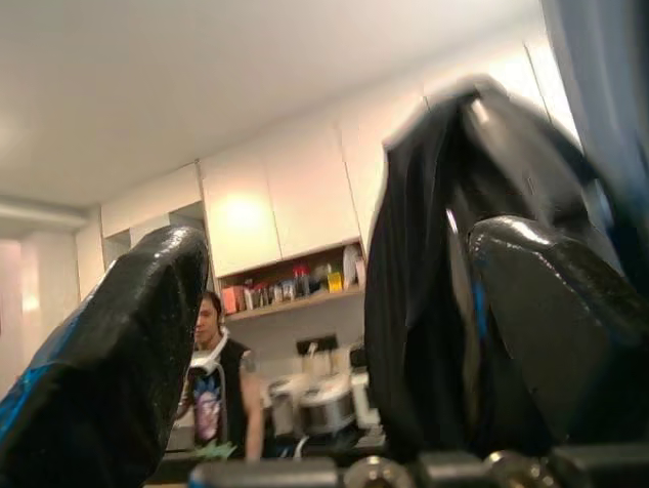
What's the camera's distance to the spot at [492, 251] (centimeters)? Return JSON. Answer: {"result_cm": 9.0}
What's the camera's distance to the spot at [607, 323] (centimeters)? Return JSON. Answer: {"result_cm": 6.2}
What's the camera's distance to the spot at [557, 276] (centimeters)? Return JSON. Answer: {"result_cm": 7.1}
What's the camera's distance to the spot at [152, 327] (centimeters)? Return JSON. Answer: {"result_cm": 6.4}
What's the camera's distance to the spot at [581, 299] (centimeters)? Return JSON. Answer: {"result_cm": 6.6}
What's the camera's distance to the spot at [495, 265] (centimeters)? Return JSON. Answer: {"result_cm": 8.9}
